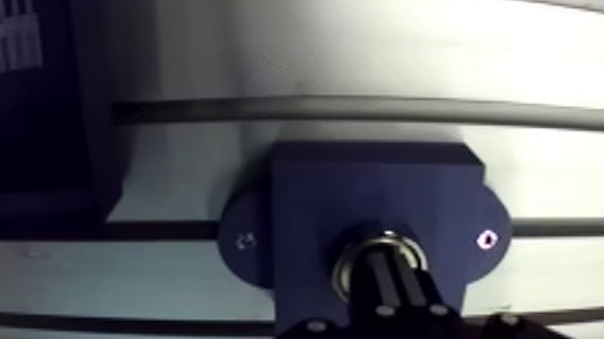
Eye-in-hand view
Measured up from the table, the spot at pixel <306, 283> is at 2.5 centimetres.
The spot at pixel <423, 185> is 2.4 centimetres above the table.
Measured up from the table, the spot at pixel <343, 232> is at 2.6 centimetres.
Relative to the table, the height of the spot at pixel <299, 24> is 0.0 centimetres.
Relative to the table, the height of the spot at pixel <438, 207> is 2.5 centimetres.
